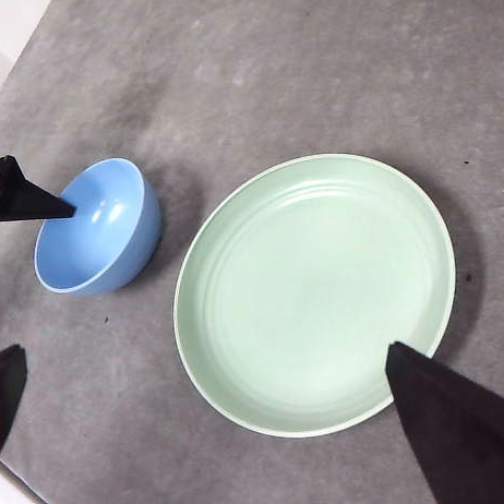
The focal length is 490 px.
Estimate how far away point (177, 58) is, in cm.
57.2
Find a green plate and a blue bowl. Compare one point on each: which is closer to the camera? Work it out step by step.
Green plate: at (316, 291), depth ≈ 34.2 cm
Blue bowl: at (105, 237), depth ≈ 48.9 cm
Depths: 34.2 < 48.9
Closer: green plate
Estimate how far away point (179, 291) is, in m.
0.379
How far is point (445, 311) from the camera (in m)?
0.271
